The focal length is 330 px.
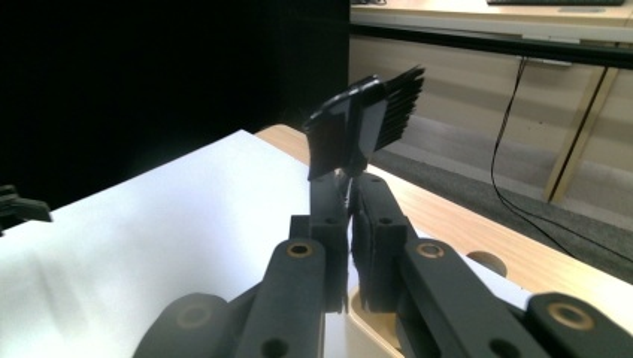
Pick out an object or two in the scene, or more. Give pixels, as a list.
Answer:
- black brush [366,126]

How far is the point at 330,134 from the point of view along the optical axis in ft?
0.277

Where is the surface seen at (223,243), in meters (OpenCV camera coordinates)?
(-0.127, 0.090, 0.447)

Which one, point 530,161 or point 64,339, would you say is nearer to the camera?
point 64,339

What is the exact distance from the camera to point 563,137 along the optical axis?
1212 millimetres

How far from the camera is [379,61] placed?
5.413 ft

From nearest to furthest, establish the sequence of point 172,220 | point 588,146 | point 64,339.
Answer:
point 64,339 < point 172,220 < point 588,146

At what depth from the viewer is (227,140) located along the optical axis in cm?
69.2

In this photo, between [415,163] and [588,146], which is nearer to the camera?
[588,146]

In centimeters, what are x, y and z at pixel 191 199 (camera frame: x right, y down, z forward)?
(-20.5, 3.4, 53.8)

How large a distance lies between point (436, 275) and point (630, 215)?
5.419 feet

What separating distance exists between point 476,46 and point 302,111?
2.237 ft

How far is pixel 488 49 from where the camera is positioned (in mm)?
911

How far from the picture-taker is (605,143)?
3.716 ft

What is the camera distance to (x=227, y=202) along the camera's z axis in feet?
1.711

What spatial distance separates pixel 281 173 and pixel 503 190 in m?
1.304

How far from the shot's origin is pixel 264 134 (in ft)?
2.445

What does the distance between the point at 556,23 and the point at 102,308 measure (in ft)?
4.508
